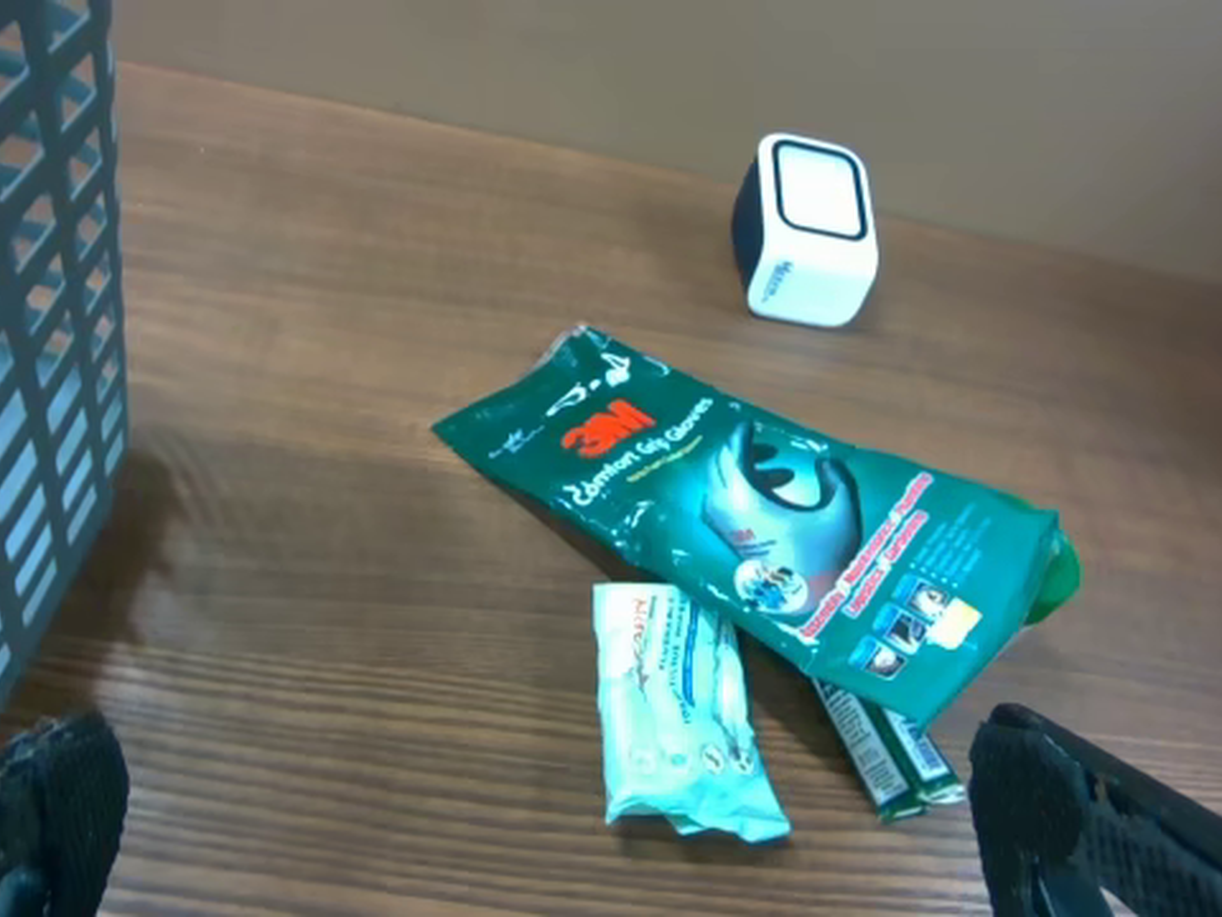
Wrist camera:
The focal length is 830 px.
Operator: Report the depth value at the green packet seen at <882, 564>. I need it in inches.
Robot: ~14.4 inches.
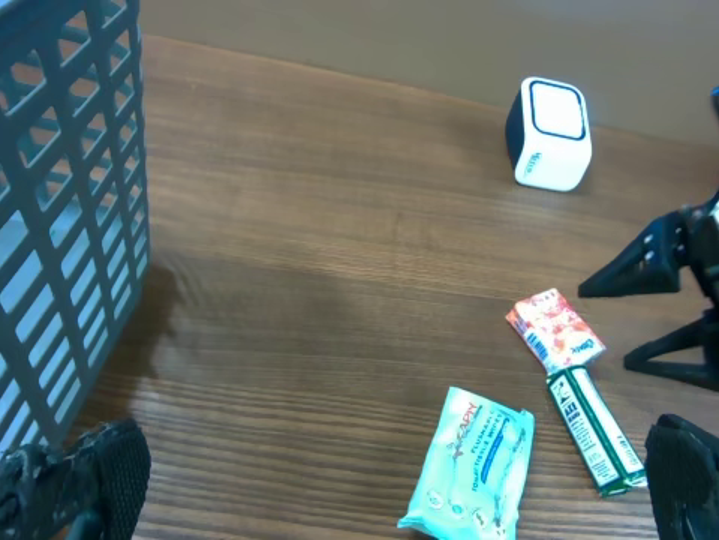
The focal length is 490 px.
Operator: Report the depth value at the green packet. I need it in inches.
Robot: ~14.0 inches.
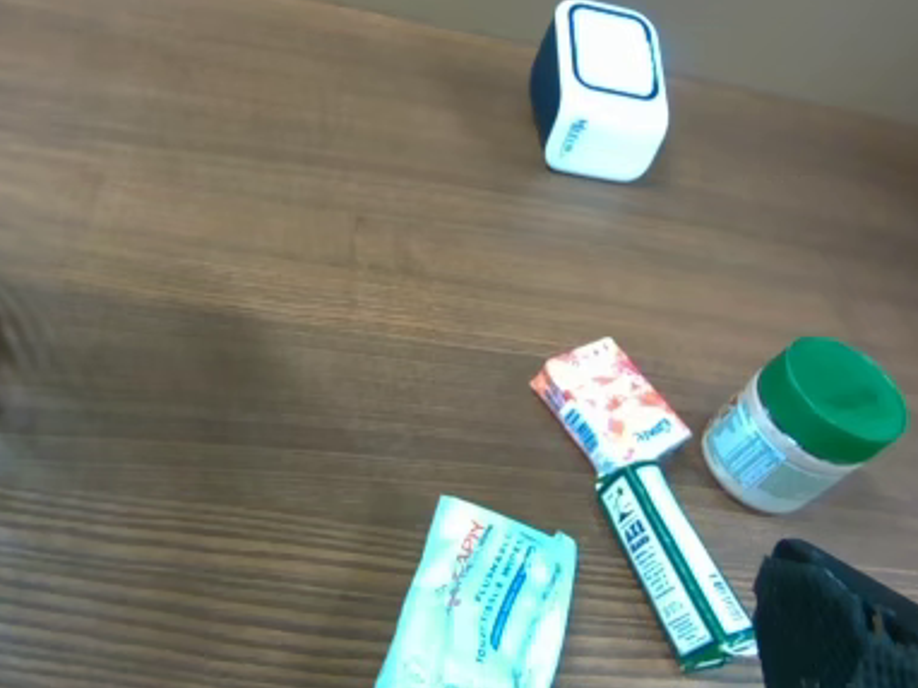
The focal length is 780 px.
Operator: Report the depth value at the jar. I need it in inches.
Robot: ~14.7 inches.
